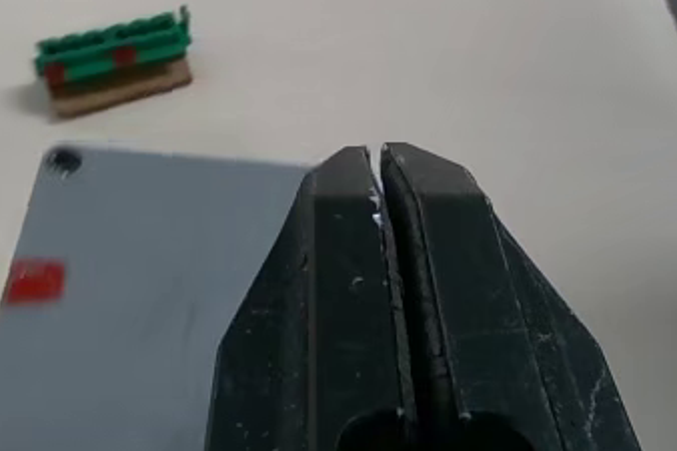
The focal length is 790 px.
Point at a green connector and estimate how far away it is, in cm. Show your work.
Position in the image: (75, 59)
Edges: (35, 67), (187, 31)
Apparent size = √((187 − 35)² + (67 − 31)²) = 156 px
True size ≈ 4.5 cm
Depth = focal length × true size ÷ apparent size = 790 × 4.5 ÷ 156 = 22.8 cm
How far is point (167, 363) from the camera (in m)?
0.137
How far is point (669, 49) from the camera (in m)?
0.295
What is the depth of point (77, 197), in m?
0.158
